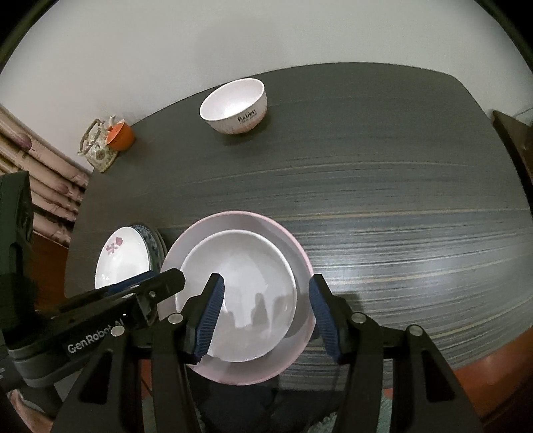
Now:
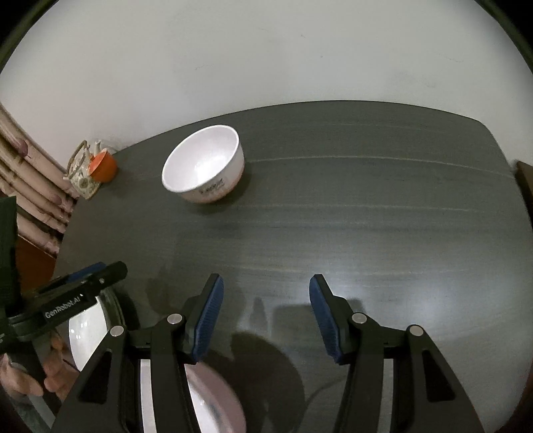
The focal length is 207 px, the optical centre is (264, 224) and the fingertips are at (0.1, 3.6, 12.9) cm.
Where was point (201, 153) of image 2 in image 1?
[233, 96]
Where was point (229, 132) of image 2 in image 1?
[255, 82]
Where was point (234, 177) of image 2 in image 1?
[261, 111]
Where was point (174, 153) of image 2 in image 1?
[207, 99]
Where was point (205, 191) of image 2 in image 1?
[241, 118]
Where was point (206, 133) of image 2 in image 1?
[234, 84]
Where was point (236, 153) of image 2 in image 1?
[262, 94]
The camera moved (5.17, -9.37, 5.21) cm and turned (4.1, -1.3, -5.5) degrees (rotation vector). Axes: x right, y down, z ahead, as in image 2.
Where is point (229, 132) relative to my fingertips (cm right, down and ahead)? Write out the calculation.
Same point in image 1: (255, 82)
Lens distortion: too large to triangulate
Depth ~ 23.6 cm
Right of the camera ~ -4.4 cm
Down from the camera ~ -11.5 cm
From the fingertips = (right, down, depth) - fingertips = (-4.4, -11.5, 23.6) - (0.1, 3.6, 12.9) = (-4.5, -15.1, 10.7) cm
Between the fingers? no
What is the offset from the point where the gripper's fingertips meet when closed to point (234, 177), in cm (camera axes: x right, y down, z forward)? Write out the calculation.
Same point in image 1: (261, 111)
Lens distortion: too large to triangulate
Depth ~ 21.8 cm
Right of the camera ~ -3.3 cm
Down from the camera ~ -5.1 cm
From the fingertips = (right, down, depth) - fingertips = (-3.3, -5.1, 21.8) - (0.1, 3.6, 12.9) = (-3.4, -8.7, 8.9) cm
Between the fingers? no
